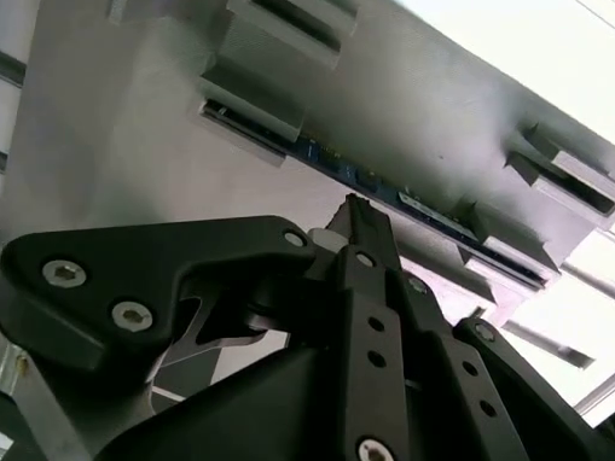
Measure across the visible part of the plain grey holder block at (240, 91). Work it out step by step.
Physical span ~ 3.3 cm
Edge pixels: (206, 74), (301, 123)
Span in pixels = sqrt((301 - 206)**2 + (123 - 74)**2) = 107 px
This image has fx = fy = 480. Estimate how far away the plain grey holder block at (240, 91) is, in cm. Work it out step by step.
Depth = focal length * physical span / span in pixels = 480 * 3.3 / 107 = 14.8 cm
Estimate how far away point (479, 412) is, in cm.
8.4
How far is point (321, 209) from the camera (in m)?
0.191
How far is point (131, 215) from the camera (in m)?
0.196
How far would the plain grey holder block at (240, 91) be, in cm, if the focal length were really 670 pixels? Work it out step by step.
Depth = focal length * physical span / span in pixels = 670 * 3.3 / 107 = 20.7 cm
